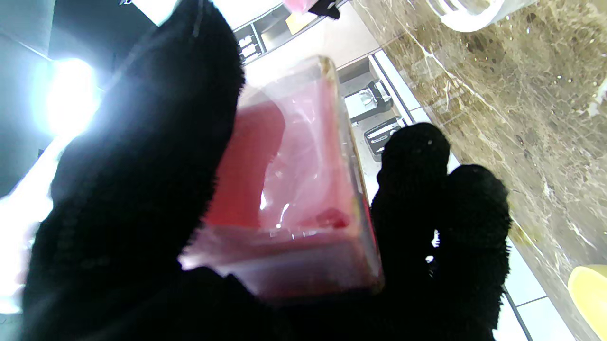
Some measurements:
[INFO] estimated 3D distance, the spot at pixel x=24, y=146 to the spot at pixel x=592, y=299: 332.2 cm
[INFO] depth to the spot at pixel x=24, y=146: 217.0 cm
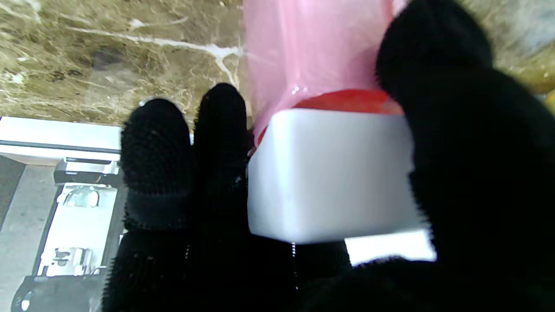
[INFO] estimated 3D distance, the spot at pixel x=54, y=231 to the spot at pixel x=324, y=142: 43.5 cm
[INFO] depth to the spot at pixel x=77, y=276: 32.2 cm
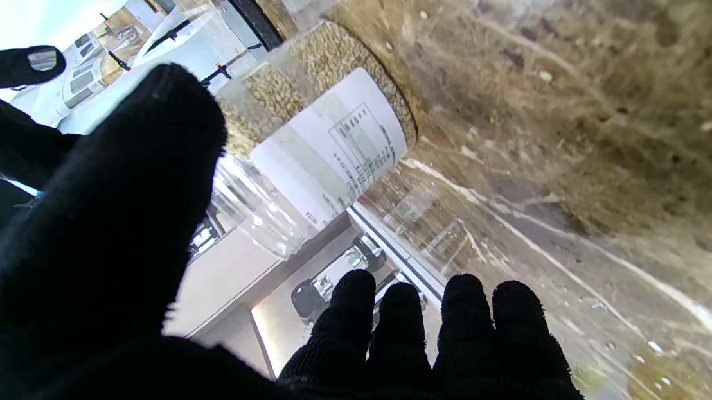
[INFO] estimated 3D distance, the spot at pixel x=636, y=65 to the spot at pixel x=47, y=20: 407.5 cm
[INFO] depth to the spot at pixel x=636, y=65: 6.4 cm
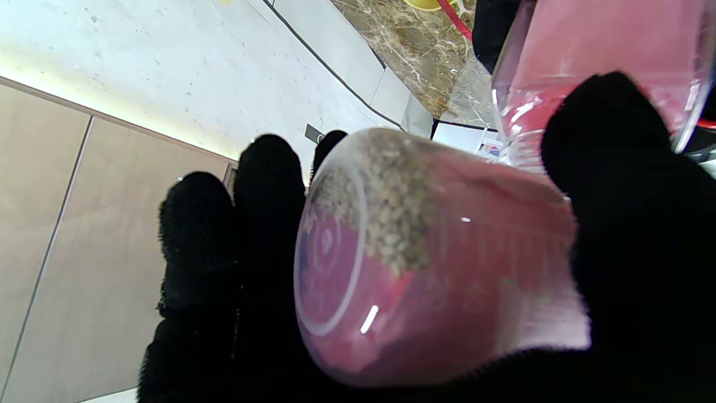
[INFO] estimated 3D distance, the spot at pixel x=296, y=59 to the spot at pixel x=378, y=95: 33.3 cm
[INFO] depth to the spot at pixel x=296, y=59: 68.3 cm
